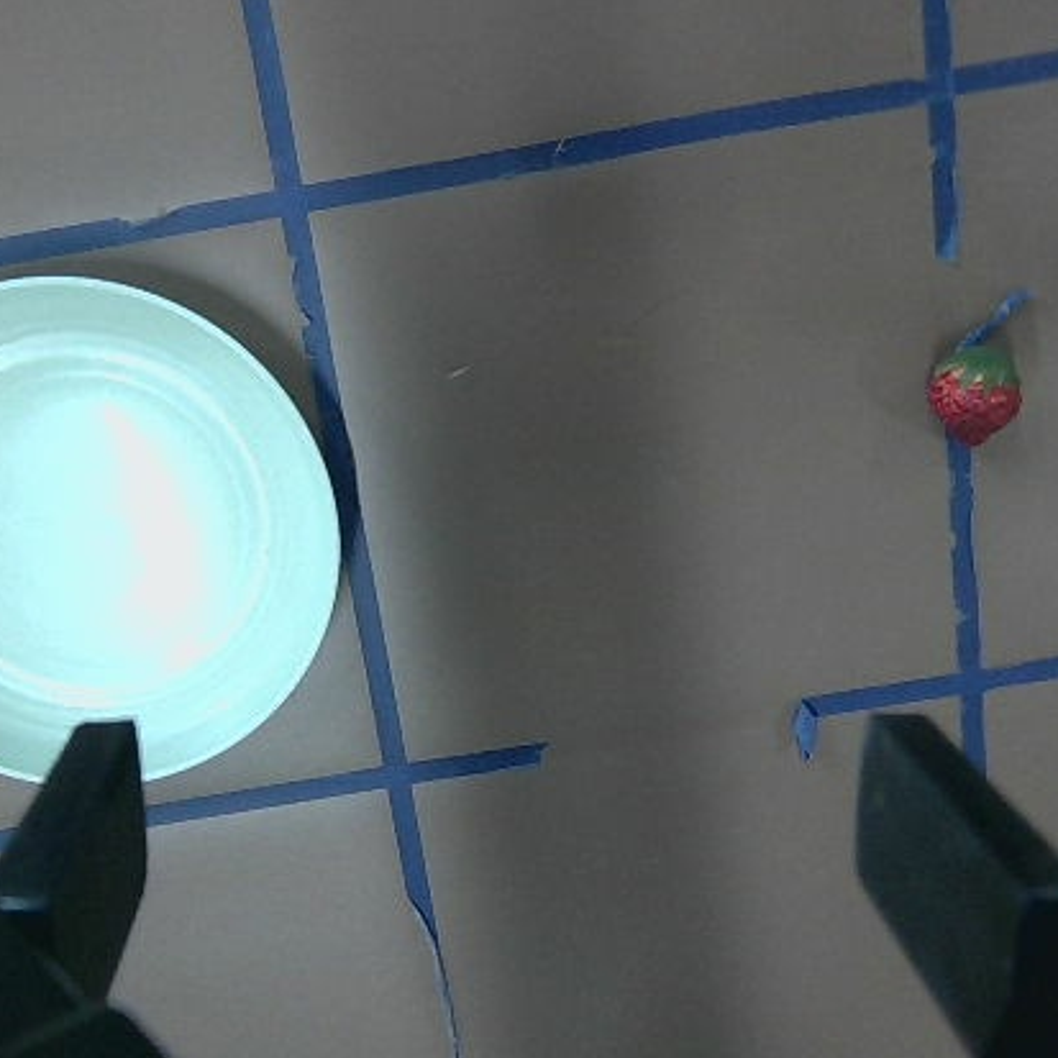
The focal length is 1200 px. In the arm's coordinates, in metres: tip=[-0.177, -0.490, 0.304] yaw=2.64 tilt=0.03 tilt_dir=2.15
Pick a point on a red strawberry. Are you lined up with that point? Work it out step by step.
Red strawberry: at (974, 398)
Going straight down, the gripper lands at: (436, 383)
Gap right in the picture ≈ 0.194 m
Gap up in the picture ≈ -0.005 m
Picture right, in the arm's axes = (cos(yaw), sin(yaw)) = (cos(2.64), sin(2.64)) = (-0.877, 0.481)
Picture up, in the arm's axes = (-sin(yaw), cos(yaw)) = (-0.481, -0.877)
Move = gap right × picture right + gap up × picture up = 0.194 × (-0.877, 0.481) + (-0.005) × (-0.481, -0.877) = (-0.168, 0.098) m
Target = tip + move = (-0.177, -0.490) + (-0.168, 0.098) = (-0.345, -0.392) m
Length of the move = √((-0.168)² + 0.098²) = 0.194 m
Lined up (within 0.02 m)? 0.194 ≥ 0.02, so no
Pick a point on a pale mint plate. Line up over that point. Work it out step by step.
Pale mint plate: at (70, 503)
Going straight down, the gripper lands at: (436, 383)
Gap right in the picture ≈ -0.142 m
Gap up in the picture ≈ -0.043 m
Picture right, in the arm's axes = (cos(yaw), sin(yaw)) = (cos(2.64), sin(2.64)) = (-0.877, 0.481)
Picture up, in the arm's axes = (-sin(yaw), cos(yaw)) = (-0.481, -0.877)
Move = gap right × picture right + gap up × picture up = -0.142 × (-0.877, 0.481) + (-0.043) × (-0.481, -0.877) = (0.145, -0.031) m
Target = tip + move = (-0.177, -0.490) + (0.145, -0.031) = (-0.032, -0.521) m
Length of the move = √(0.145² + (-0.031)²) = 0.148 m
Lined up before the move (within 0.02 m)? 0.148 ≥ 0.02, so no
